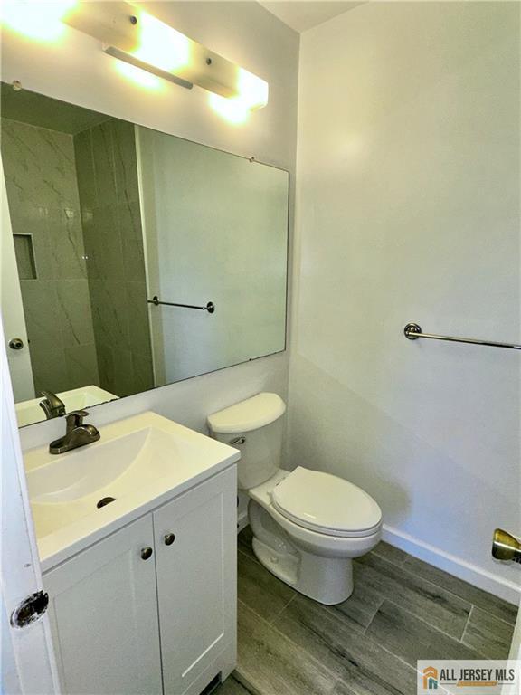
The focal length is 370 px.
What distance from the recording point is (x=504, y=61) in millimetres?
1280

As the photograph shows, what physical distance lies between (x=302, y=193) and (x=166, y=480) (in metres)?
1.53

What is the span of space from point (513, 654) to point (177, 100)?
174 centimetres

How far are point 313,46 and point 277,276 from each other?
3.45 feet

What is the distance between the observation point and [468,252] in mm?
1443

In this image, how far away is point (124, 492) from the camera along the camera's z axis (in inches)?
42.5

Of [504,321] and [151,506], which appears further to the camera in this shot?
[504,321]

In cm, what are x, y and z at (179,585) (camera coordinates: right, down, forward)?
(-22, 65, 102)

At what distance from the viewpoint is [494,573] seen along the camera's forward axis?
1594mm

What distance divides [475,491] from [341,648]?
82 centimetres

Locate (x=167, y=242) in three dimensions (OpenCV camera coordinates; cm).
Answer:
(-37, -42, 149)

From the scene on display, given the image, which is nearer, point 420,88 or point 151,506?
point 151,506

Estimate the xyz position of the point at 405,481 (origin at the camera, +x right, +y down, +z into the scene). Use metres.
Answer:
(0.69, 0.64, 1.77)

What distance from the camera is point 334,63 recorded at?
5.44 feet

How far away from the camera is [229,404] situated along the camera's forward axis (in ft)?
5.72

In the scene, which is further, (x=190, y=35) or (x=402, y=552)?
(x=402, y=552)

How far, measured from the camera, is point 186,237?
155cm

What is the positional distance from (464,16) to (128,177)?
133 centimetres

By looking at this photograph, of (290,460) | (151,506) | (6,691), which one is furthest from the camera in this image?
(290,460)

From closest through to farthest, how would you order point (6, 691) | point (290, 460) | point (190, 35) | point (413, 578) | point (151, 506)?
1. point (6, 691)
2. point (151, 506)
3. point (190, 35)
4. point (413, 578)
5. point (290, 460)

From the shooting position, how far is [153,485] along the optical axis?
943mm

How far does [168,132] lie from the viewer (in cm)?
133

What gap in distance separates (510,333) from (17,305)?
1.67 m
